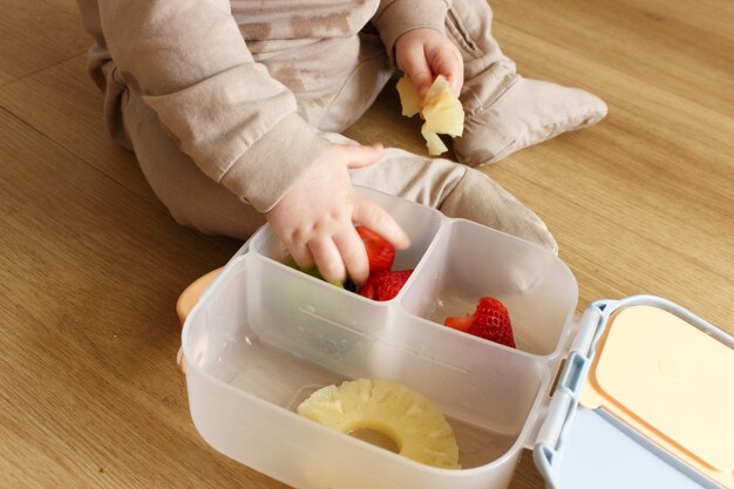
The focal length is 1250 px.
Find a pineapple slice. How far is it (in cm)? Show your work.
Pixel: (387, 418)
Endpoints: (314, 392), (457, 447)
Apparent span = sqrt((457 - 314)^2 + (447 - 392)^2) = 153 px
True span: about 7.9 cm
Distance = focal length * true span / apparent span = 1250 * 7.9 / 153 = 64.5 cm
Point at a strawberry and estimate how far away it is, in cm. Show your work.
Pixel: (487, 323)
Endpoints: (446, 318), (511, 326)
Apparent span = sqrt((511 - 446)^2 + (326 - 318)^2) = 65 px
True span: about 3.6 cm
Distance = focal length * true span / apparent span = 1250 * 3.6 / 65 = 69.2 cm
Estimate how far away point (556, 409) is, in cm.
60.9
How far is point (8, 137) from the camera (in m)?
0.845
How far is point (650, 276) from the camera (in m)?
0.787
